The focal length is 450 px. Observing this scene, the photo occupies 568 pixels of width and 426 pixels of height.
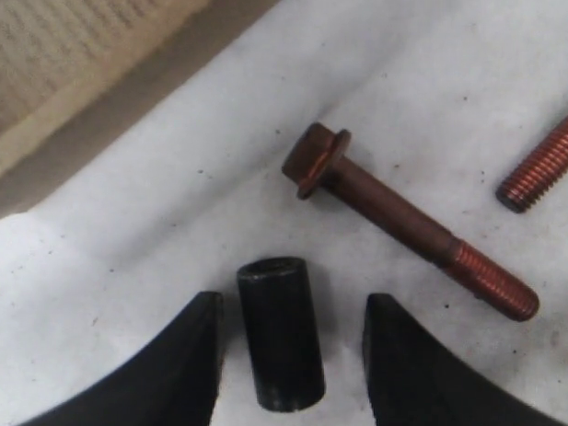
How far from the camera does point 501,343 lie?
12.7cm

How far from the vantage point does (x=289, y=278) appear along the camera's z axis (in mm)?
110

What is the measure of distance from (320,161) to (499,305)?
0.060m

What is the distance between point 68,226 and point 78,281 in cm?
1.5

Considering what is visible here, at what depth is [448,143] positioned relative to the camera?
120 millimetres

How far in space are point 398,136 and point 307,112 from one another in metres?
0.025

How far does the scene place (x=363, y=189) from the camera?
11.2 cm

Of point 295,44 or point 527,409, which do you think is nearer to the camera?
point 527,409

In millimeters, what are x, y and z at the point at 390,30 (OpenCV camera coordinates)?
(28, -47, 117)

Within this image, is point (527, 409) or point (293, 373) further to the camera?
point (293, 373)

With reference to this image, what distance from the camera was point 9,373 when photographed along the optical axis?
0.420ft

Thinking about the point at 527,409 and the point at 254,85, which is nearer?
the point at 527,409

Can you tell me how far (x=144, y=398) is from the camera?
7.0 centimetres

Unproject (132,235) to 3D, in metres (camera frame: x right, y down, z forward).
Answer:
(-0.041, 0.006, 0.123)

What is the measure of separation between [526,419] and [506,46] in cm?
9.2

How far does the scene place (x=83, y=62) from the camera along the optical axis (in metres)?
0.117

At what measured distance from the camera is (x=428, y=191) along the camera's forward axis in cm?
12.2

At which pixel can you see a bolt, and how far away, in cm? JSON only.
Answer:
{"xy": [408, 234], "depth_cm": 11.4}
